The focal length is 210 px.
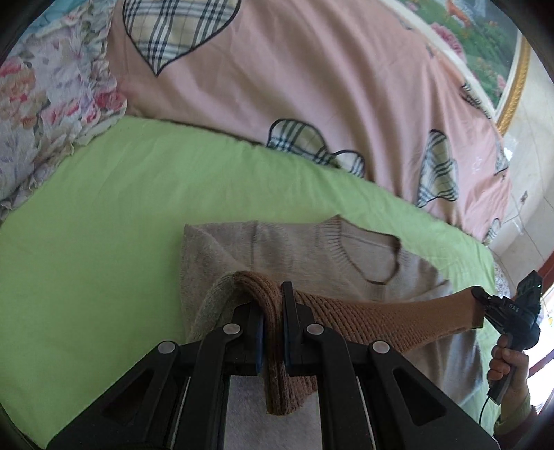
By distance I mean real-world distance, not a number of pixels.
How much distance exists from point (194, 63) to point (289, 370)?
0.348 metres

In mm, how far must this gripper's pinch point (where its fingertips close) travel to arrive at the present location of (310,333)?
58

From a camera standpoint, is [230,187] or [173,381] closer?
[173,381]

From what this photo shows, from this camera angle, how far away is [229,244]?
0.627ft

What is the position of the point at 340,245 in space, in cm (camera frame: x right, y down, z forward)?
(8.4, 1.6, 25.8)

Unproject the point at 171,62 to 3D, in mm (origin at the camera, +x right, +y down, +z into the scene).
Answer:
(-147, -246, 209)

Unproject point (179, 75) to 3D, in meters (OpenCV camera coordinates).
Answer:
(-0.136, -0.228, 0.227)

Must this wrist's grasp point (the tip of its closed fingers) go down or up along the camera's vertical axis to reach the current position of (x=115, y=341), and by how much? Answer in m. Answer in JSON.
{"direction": "down", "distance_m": 0.048}

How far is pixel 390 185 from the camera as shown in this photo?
15.67 inches

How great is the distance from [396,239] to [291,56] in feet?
1.068

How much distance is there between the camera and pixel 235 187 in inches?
10.03

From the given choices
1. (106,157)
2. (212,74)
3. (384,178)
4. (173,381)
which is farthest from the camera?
(384,178)

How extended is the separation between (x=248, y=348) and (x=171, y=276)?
123mm

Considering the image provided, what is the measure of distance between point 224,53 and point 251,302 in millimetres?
308

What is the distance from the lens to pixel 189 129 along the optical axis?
0.278 meters

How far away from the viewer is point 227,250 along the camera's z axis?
0.619ft

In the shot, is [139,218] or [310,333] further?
[139,218]

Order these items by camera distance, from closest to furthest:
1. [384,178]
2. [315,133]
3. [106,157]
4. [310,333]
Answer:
[310,333] → [106,157] → [315,133] → [384,178]

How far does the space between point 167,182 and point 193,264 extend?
0.373ft

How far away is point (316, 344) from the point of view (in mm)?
71

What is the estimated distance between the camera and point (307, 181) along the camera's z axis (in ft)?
1.053

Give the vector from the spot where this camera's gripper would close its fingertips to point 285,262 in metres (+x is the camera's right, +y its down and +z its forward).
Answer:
(0.012, -0.007, 0.076)

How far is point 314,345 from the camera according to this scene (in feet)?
0.234

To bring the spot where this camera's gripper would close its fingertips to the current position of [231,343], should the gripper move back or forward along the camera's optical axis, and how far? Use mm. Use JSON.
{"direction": "back", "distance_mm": 59}

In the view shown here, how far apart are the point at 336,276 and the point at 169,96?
340mm

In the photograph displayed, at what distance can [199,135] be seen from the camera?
279 mm

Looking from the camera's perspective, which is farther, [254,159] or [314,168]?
[314,168]
